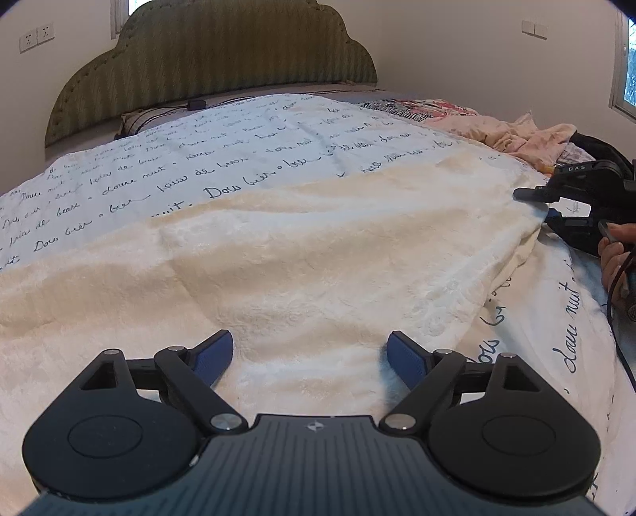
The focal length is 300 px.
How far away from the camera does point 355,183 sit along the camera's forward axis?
297mm

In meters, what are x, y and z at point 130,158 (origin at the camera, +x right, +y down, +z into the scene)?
(-0.290, -0.172, 0.383)

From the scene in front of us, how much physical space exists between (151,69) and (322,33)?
1.072m

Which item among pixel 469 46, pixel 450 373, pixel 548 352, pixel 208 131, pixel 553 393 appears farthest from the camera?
pixel 469 46

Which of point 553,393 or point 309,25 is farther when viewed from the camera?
point 309,25

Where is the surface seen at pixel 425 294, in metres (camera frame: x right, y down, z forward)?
(0.071, 0.017, 0.178)

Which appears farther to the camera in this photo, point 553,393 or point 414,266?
point 414,266

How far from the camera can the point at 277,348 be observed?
0.490ft

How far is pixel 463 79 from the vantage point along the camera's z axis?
1.488 m

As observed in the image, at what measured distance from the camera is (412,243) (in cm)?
21.5

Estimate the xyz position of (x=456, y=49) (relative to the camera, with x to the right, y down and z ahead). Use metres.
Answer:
(0.948, -1.444, 1.398)

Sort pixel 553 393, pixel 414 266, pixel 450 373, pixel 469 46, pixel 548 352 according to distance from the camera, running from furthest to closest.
pixel 469 46 > pixel 414 266 > pixel 548 352 > pixel 450 373 > pixel 553 393

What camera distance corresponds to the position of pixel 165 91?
1066mm

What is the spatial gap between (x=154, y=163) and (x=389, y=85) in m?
2.185

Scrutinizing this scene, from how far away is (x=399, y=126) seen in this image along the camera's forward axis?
1.709 ft

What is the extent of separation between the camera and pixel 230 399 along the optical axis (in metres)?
0.126

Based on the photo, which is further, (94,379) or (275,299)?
(275,299)

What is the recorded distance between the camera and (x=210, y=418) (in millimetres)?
61

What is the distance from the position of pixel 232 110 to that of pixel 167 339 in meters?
0.643

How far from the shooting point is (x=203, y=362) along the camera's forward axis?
11.2 centimetres

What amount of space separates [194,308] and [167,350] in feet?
0.190

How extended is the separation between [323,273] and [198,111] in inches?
40.15

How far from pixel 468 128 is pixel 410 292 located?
0.732 m
